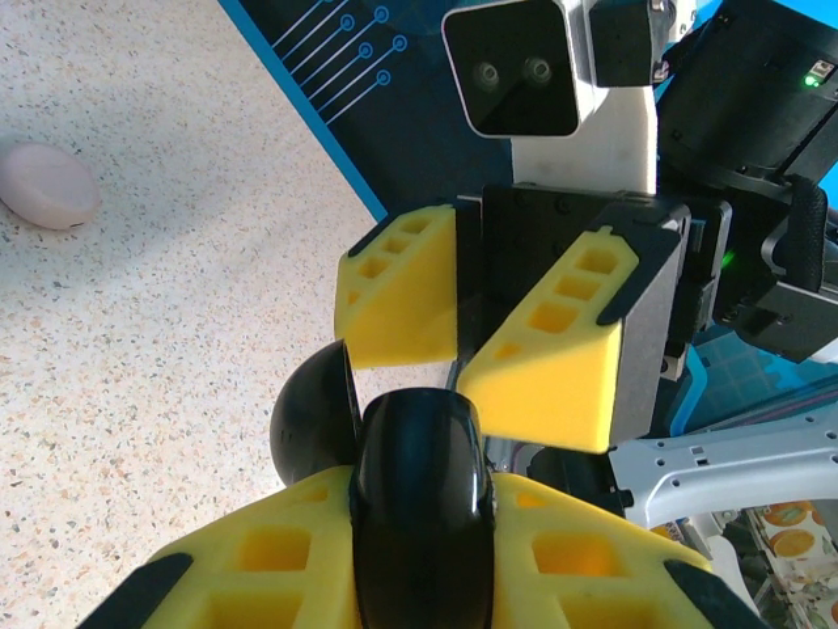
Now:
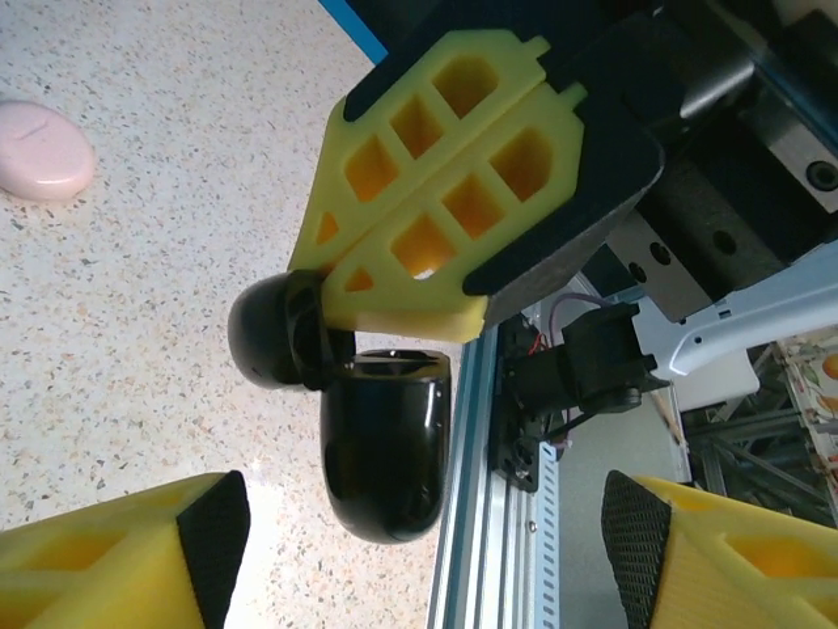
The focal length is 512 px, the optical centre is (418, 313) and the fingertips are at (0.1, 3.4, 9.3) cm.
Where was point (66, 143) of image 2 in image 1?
[79, 186]
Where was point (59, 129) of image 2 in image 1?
[76, 173]
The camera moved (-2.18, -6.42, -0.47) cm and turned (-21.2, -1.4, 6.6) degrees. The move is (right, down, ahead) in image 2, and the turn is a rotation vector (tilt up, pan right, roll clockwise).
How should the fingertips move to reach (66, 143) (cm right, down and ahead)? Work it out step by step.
Same point in image 1: (79, 186)
Lens distortion: small
With the camera's turn undone = (79, 186) rotated by (21.2, 1.4, -6.6) degrees = (17, 8)
Disparity in y = 8 − 143 = -135 px
Pixels from centre = 8 − 313 = -305 px
Depth = (focal length × move down − pixels from centre × move ahead) ÷ disparity = (512 × (-6.42) − (-305) × (-0.47)) ÷ (-135) = (-3287.04 − 143.35) ÷ (-135) = -3430.39 ÷ (-135) = 25.4 cm
Right of the camera ≈ -17.8 cm
Down from the camera ≈ -8.6 cm
Offset = (right, down, depth) − fingertips = (-17.8, -8.6, 25.4) − (0.1, 3.4, 9.3) = (-17.9, -12.0, 16.1) cm
Between the fingers? no
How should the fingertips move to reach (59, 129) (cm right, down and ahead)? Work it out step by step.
Same point in image 1: (76, 173)
Lens distortion: small
With the camera's turn undone = (76, 173) rotated by (21.2, 1.4, -6.6) degrees = (8, -9)
Disparity in y = -9 − 129 = -138 px
Pixels from centre = -9 − 313 = -322 px
Depth = (focal length × move down − pixels from centre × move ahead) ÷ disparity = (512 × (-6.42) − (-322) × (-0.47)) ÷ (-138) = (-3287.04 − 151.34) ÷ (-138) = -3438.38 ÷ (-138) = 24.9 cm
Right of the camera ≈ -17.8 cm
Down from the camera ≈ -9.1 cm
Offset = (right, down, depth) − fingertips = (-17.8, -9.1, 24.9) − (0.1, 3.4, 9.3) = (-17.9, -12.5, 15.6) cm
Between the fingers? no
